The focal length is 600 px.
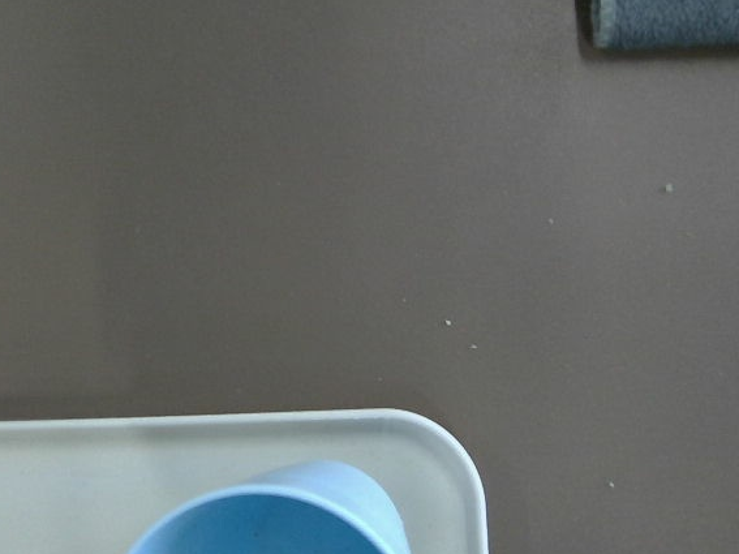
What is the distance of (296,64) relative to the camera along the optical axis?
0.788ft

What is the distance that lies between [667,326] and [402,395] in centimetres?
10.1

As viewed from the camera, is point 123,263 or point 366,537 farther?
point 123,263

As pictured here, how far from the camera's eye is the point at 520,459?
0.728ft

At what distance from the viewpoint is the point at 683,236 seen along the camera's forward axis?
22.4cm

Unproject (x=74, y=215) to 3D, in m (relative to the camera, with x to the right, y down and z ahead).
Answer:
(-0.118, -0.025, 0.242)

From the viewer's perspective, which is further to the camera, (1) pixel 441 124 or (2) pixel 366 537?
(1) pixel 441 124

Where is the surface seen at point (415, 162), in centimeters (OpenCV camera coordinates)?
(1.8, -4.4, 23.4)

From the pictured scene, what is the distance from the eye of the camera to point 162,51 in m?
0.245

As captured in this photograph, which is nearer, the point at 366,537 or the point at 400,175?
the point at 366,537

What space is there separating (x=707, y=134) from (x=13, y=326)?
0.914 feet

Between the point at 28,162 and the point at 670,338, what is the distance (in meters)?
0.260

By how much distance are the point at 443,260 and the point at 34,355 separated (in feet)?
0.544

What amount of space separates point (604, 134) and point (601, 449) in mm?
117

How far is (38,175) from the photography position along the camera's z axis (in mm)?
244

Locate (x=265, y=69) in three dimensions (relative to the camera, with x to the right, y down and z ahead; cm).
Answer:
(-4.1, -8.2, 24.1)

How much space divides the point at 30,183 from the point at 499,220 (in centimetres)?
18.8

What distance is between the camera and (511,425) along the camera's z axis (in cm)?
22.3

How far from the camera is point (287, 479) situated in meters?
0.215

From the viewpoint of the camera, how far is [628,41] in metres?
0.222

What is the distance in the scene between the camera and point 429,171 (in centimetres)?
23.3
